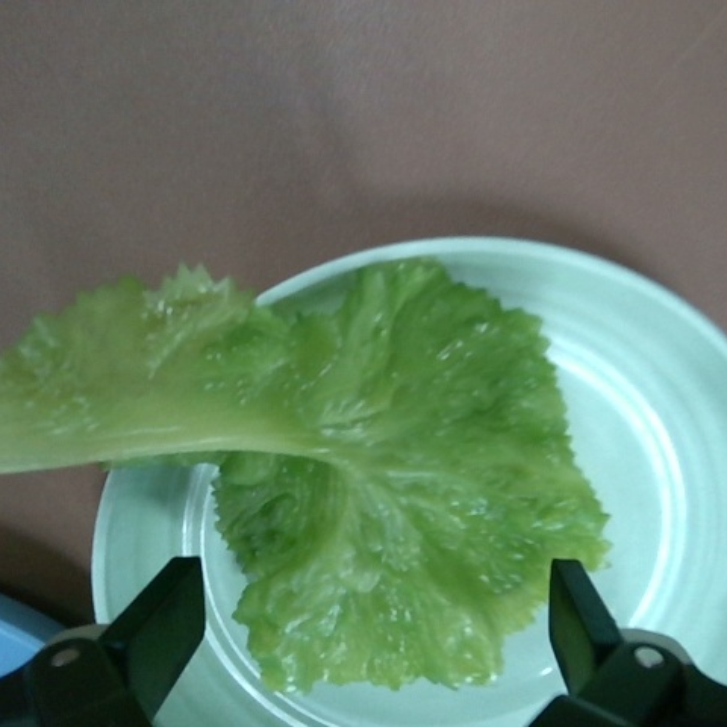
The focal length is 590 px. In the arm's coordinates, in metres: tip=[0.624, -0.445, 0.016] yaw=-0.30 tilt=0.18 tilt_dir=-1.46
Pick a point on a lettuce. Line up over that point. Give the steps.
Lettuce: pixel (400, 488)
Spot straight below the gripper: (376, 592)
Gap right in the picture ≈ 0.007 m
Gap up in the picture ≈ 0.037 m
Picture right, in the arm's axes = (cos(yaw), sin(yaw)) = (cos(-0.30), sin(-0.30)) = (0.955, -0.296)
Picture up, in the arm's axes = (-sin(yaw), cos(yaw)) = (0.296, 0.955)
Move = gap right · picture right + gap up · picture up = 0.007 · (0.955, -0.296) + 0.037 · (0.296, 0.955) = (0.018, 0.033) m
Goal = tip + move = (0.624, -0.445) + (0.018, 0.033) = (0.642, -0.412) m
Distance to move = √(0.018² + 0.033²) = 0.038 m
Lined up to begin with (within 0.02 m)? 0.038 ≥ 0.02, so no
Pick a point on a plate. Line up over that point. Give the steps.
Plate: pixel (683, 443)
Spot straight below the gripper: (376, 592)
Gap right in the picture ≈ 0.091 m
Gap up in the picture ≈ 0.037 m
Picture right, in the arm's axes = (cos(yaw), sin(yaw)) = (cos(-0.30), sin(-0.30)) = (0.955, -0.296)
Picture up, in the arm's axes = (-sin(yaw), cos(yaw)) = (0.296, 0.955)
Move = gap right · picture right + gap up · picture up = 0.091 · (0.955, -0.296) + 0.037 · (0.296, 0.955) = (0.098, 0.008) m
Goal = tip + move = (0.624, -0.445) + (0.098, 0.008) = (0.722, -0.437) m
Distance to move = √(0.098² + 0.008²) = 0.098 m
Lined up to begin with (within 0.02 m)? 0.098 ≥ 0.02, so no
